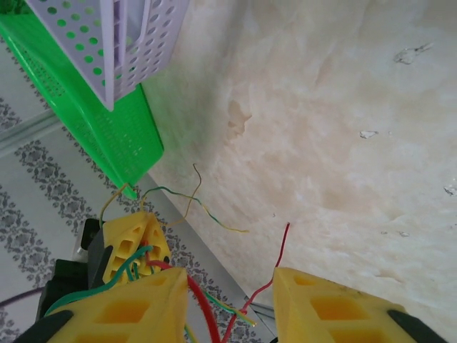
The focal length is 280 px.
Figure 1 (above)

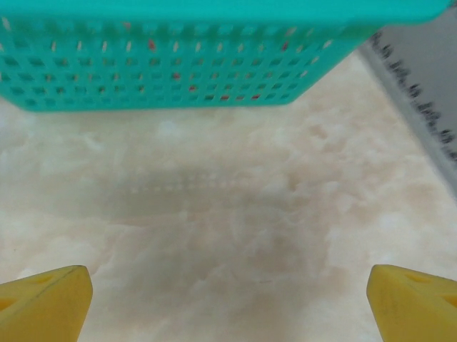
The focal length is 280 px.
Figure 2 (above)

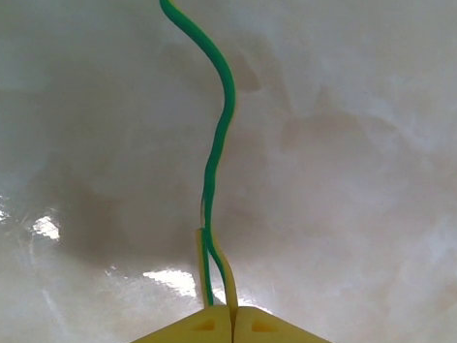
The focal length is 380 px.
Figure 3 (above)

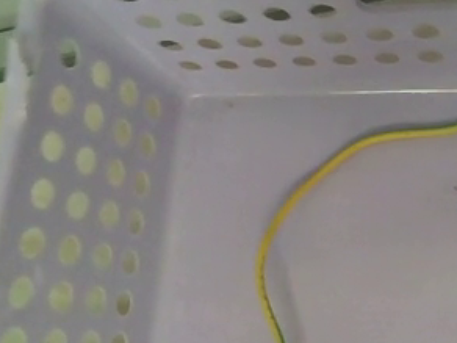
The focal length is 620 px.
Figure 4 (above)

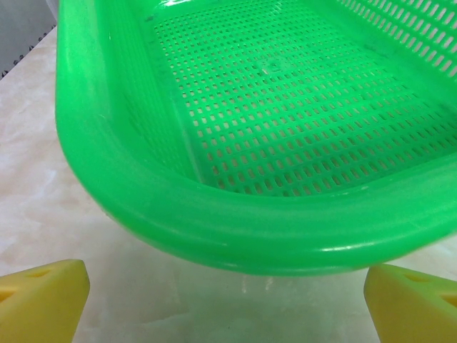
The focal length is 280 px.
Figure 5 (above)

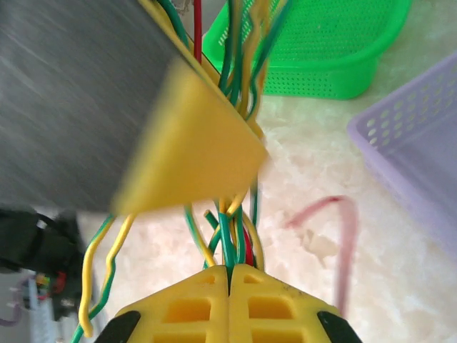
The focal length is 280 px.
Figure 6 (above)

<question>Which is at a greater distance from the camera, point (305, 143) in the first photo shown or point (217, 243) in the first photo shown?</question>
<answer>Point (217, 243) in the first photo shown</answer>
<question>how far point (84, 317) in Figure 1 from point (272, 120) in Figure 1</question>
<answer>19.8 centimetres</answer>
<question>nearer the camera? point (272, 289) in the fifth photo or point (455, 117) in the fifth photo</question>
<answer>Point (272, 289) in the fifth photo</answer>
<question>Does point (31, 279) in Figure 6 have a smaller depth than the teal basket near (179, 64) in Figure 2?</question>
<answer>Nope</answer>
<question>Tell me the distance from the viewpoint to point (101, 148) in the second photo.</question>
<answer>18.0 centimetres</answer>
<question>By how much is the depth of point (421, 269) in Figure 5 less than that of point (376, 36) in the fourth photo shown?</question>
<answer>5.8 centimetres</answer>
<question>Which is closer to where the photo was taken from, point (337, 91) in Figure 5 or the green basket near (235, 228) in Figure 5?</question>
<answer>The green basket near (235, 228) in Figure 5</answer>
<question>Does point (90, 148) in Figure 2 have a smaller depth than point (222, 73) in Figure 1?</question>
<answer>Yep</answer>
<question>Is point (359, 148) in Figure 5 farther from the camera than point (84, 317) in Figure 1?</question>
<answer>Yep</answer>
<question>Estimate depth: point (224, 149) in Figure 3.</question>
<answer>9.9 centimetres</answer>
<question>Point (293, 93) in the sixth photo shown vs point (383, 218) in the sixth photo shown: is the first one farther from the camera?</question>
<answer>Yep</answer>
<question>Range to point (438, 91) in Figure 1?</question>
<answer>12.9 centimetres</answer>
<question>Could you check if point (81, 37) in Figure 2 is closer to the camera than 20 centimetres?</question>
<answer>Yep</answer>
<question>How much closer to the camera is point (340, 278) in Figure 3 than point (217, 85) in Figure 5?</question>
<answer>11.6 centimetres</answer>
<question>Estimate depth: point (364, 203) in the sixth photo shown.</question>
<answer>30.6 centimetres</answer>
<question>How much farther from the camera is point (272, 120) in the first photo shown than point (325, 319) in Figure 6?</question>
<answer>17.2 centimetres</answer>
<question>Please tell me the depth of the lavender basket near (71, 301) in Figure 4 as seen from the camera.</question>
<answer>20.4 centimetres</answer>
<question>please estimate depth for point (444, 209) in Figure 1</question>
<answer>16.1 centimetres</answer>
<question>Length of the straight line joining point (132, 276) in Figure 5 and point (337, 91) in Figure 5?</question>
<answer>19.7 centimetres</answer>
